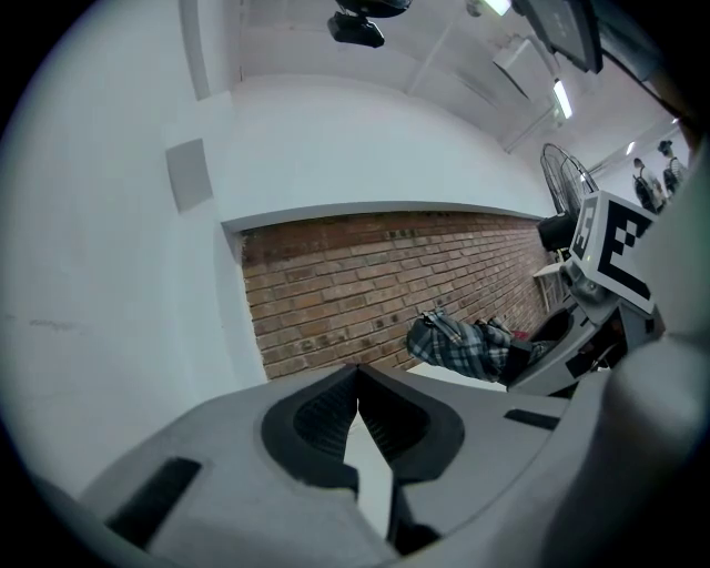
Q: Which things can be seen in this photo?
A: In view are a grey and black gripper, a second gripper-like device with a black-and-white marker, some crumpled fabric, a brick wall section, a fan and ceiling lights.
Q: Looking at this photo, what's the depth of point x=263, y=176? [millimetres] Just the number.
A: 577
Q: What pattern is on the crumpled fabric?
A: Plaid checks
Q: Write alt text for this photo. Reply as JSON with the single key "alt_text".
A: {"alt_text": "Fisheye view over a grey and black gripper in a white room, with a brick wall section, crumpled fabric and a black-and-white square marker."}
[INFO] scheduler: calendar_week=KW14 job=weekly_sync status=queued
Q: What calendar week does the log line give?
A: The log line gives the calendar week as KW14.
Q: So how far away from us is the point at x=464, y=346 in this picture? [millimetres] Just the number.
A: 146
